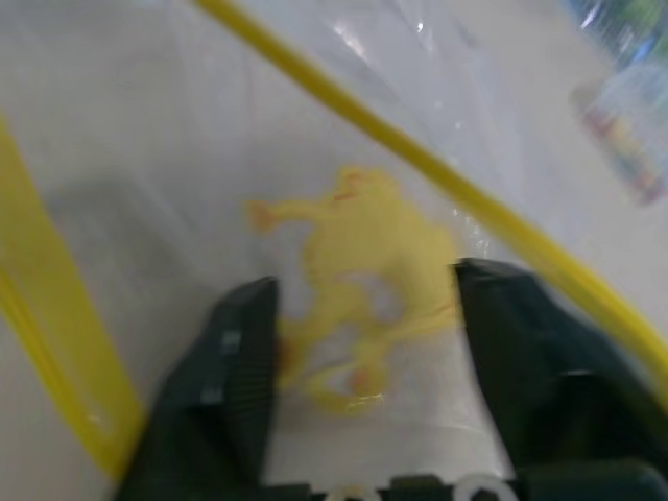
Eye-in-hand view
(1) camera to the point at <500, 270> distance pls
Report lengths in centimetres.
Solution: I'd say 8.7 cm.
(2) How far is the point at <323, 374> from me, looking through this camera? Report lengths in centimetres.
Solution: Maybe 10.4 cm.
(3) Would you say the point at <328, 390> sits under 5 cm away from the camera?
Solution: no
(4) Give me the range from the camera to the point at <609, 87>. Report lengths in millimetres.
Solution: Close to 244 mm.
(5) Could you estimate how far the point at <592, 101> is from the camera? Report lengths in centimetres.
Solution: 22.5 cm, roughly.
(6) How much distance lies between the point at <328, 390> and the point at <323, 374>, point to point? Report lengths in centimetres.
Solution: roughly 0.4 cm
